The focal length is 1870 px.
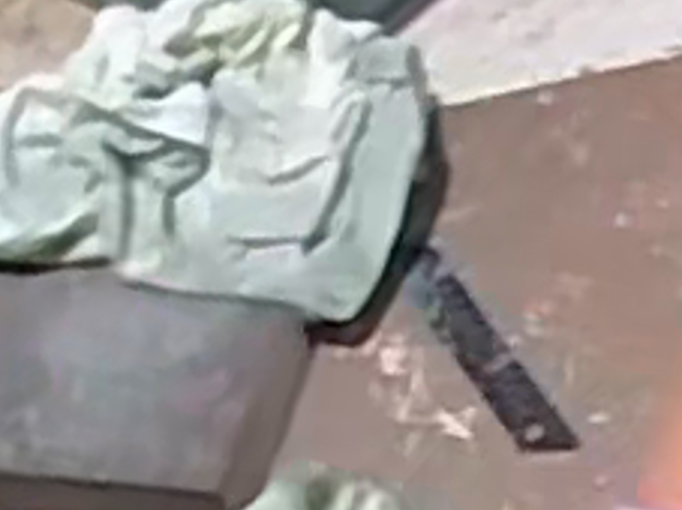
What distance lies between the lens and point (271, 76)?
1.943 ft

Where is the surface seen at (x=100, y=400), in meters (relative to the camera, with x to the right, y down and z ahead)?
(-0.066, 0.041, 0.537)

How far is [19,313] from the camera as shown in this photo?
0.57m

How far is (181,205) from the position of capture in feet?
1.93

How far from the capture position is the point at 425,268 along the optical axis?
585 mm

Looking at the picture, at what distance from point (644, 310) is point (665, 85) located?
104 mm

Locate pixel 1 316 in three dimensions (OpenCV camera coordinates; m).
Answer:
(-0.098, 0.018, 0.569)

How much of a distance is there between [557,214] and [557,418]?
80 millimetres

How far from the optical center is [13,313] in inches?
22.37

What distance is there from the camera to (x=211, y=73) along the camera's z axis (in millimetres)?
601

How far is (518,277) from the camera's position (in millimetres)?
570

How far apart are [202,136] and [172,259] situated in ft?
0.13

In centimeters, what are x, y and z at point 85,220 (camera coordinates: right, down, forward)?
(-7.8, -1.0, 60.5)

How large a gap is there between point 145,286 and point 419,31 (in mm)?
172

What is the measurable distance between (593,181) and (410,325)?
7.8 centimetres

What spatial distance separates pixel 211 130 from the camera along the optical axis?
1.949ft

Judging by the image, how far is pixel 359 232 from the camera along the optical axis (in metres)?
0.56
